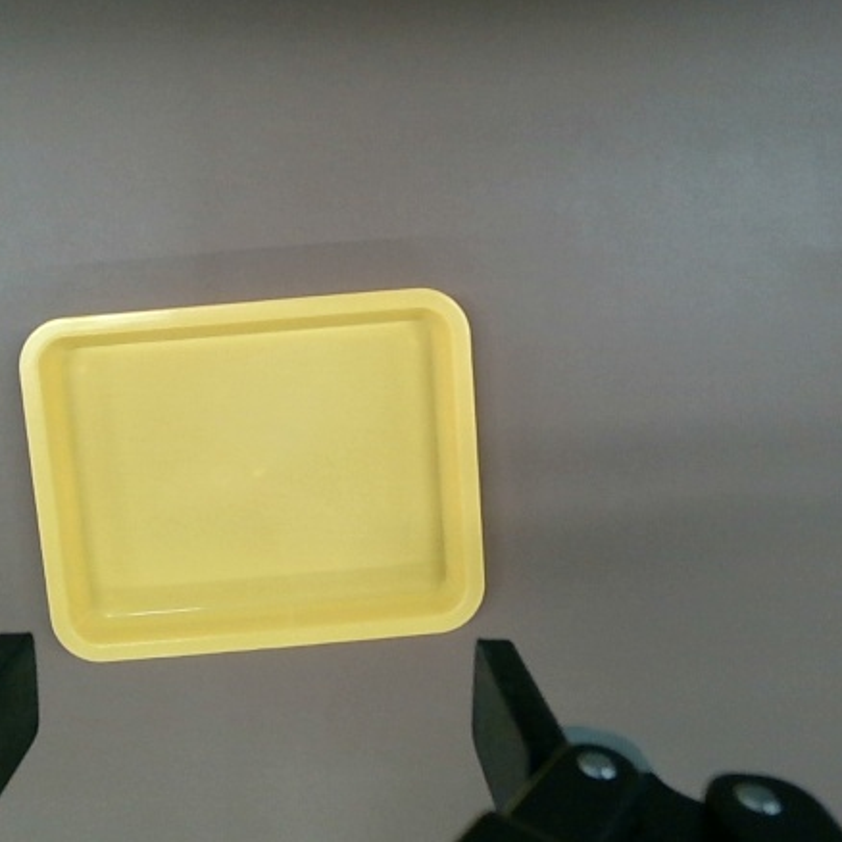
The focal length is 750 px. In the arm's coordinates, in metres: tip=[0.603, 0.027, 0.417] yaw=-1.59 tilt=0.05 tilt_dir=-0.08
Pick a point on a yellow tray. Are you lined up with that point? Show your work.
Yellow tray: pixel (256, 473)
Spot straight below the gripper: (292, 423)
Error right in the image ≈ -0.028 m
Error up in the image ≈ -0.040 m
Image right, in the arm's axes = (cos(yaw), sin(yaw)) = (cos(-1.59), sin(-1.59)) = (-0.019, -1.000)
Image up, in the arm's axes = (-sin(yaw), cos(yaw)) = (1.000, -0.019)
Move = error right × image right + error up × image up = -0.028 × (-0.019, -1.000) + (-0.040) × (1.000, -0.019) = (-0.039, 0.029) m
Target = tip + move = (0.603, 0.027) + (-0.039, 0.029) = (0.564, 0.056) m
Distance to move = √((-0.039)² + 0.029²) = 0.049 m
Lined up (within 0.02 m)? 0.049 ≥ 0.02, so no
